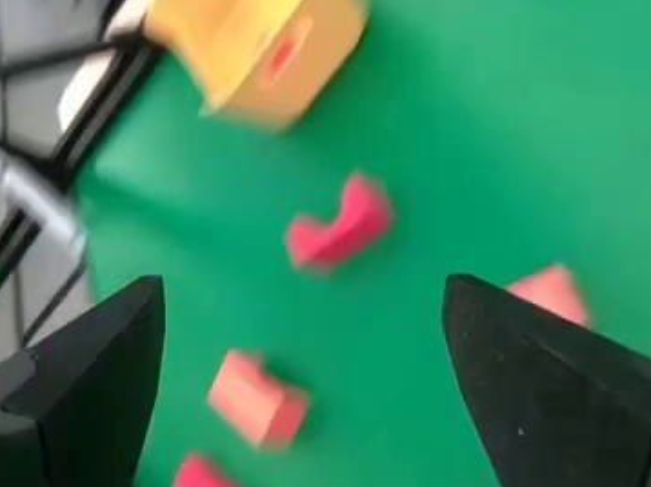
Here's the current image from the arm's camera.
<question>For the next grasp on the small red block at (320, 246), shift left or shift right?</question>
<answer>right</answer>
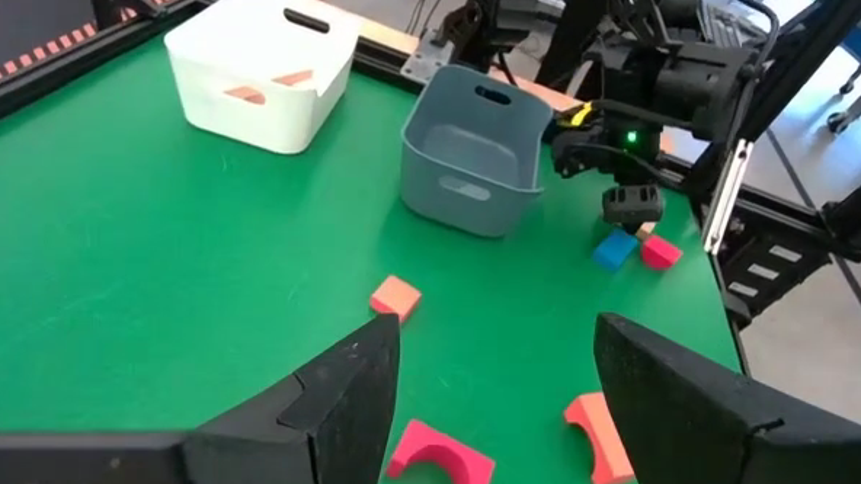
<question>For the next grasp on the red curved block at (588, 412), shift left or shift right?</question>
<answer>right</answer>
